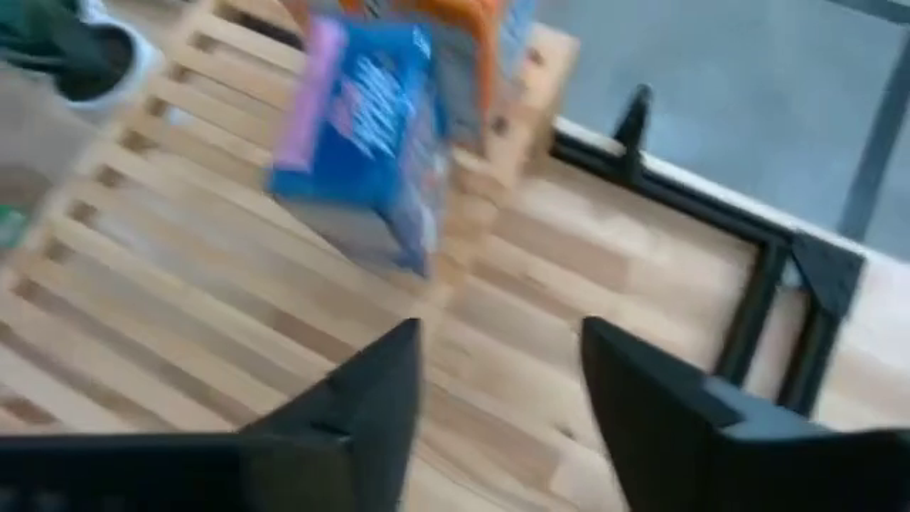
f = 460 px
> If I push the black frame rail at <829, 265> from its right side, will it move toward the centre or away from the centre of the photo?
toward the centre
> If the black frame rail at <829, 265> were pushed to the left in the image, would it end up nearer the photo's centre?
yes
